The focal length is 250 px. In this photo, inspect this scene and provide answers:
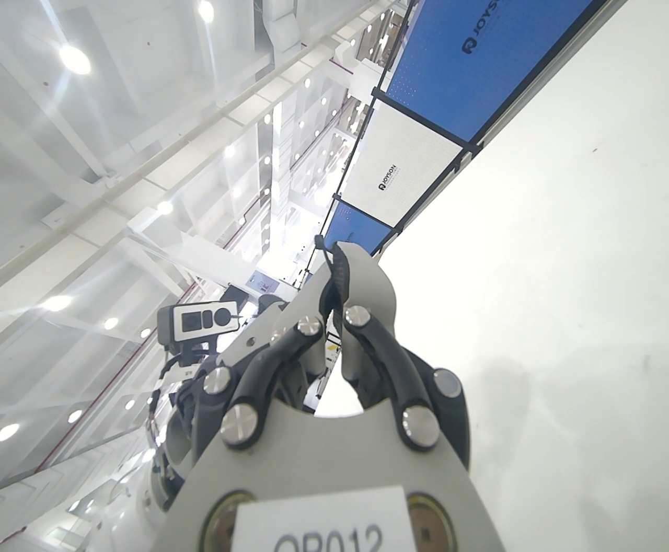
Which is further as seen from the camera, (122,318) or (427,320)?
(122,318)

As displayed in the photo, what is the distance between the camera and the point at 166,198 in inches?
192.50

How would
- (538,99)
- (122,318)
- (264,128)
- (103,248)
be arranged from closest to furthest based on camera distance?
(538,99), (103,248), (122,318), (264,128)

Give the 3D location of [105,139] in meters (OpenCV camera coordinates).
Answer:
(-4.533, -2.438, 4.493)

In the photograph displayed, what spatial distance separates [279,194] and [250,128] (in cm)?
196.2

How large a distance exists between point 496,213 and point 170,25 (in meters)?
7.147

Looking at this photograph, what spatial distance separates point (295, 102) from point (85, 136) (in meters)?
5.030

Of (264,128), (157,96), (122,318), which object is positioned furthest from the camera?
(264,128)

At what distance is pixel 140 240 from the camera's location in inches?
181.61

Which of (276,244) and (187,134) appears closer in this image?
(187,134)

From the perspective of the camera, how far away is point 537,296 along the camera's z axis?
0.570 ft

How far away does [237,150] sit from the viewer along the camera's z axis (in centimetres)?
646.4

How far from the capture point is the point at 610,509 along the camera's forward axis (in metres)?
0.092

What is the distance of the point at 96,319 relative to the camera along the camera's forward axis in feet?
17.141

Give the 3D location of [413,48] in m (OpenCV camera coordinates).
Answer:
(0.564, -1.615, 1.751)

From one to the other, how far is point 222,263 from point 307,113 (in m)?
5.764

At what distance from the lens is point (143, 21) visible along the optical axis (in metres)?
4.134

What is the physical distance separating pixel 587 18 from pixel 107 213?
6580mm

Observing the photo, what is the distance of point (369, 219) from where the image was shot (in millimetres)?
3216

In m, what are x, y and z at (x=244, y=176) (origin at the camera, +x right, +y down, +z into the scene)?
(-2.864, -2.703, 7.210)

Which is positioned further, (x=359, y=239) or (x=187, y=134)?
(x=187, y=134)

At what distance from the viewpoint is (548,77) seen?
152.7 cm

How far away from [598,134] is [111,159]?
6967 millimetres
